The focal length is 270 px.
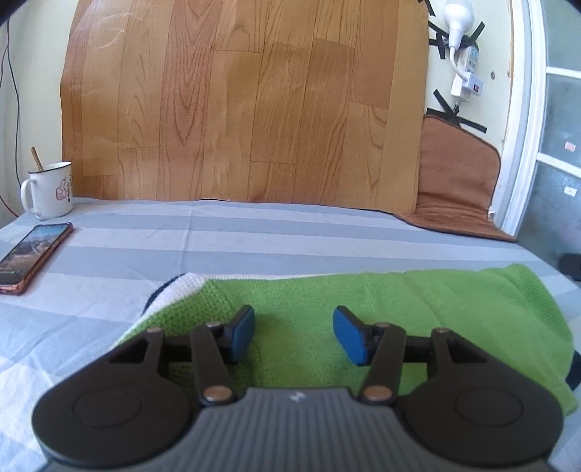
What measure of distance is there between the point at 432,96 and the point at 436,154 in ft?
0.481

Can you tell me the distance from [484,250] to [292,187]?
420 mm

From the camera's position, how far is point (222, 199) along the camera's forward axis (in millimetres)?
532

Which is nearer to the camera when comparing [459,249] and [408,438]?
[408,438]

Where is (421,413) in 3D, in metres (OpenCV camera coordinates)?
(0.028, 0.038, 0.050)

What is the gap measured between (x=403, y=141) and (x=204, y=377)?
61.7cm

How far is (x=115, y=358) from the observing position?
7.0 cm

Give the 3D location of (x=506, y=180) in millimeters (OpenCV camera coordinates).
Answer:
(644, -210, 637)

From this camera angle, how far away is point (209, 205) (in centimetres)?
48.6

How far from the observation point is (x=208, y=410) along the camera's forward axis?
5.2cm

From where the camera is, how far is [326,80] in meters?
0.476

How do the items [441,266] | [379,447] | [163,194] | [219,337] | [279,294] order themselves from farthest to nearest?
[163,194] > [441,266] > [279,294] > [219,337] > [379,447]

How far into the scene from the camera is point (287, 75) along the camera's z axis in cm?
45.9

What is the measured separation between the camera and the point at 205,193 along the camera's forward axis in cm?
52.0

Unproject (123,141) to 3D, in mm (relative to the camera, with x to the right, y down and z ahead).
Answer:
(-348, -216, 439)

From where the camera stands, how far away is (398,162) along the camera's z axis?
0.565 m

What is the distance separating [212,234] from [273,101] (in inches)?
11.79

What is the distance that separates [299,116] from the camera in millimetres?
501

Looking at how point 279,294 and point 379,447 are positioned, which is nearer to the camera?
point 379,447

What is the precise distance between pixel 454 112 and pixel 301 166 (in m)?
0.431

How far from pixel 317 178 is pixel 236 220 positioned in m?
0.218

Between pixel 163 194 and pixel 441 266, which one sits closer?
pixel 441 266

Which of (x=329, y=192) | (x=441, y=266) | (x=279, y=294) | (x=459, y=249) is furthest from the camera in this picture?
(x=329, y=192)
